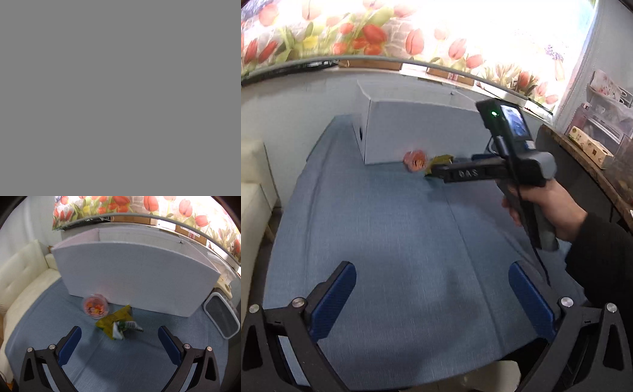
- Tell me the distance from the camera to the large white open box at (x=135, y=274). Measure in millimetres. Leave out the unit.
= 120
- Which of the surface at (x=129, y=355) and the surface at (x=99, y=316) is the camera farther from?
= surface at (x=99, y=316)
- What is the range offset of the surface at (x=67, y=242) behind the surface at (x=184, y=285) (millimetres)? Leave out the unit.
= 41
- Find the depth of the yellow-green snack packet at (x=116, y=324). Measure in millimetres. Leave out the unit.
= 117
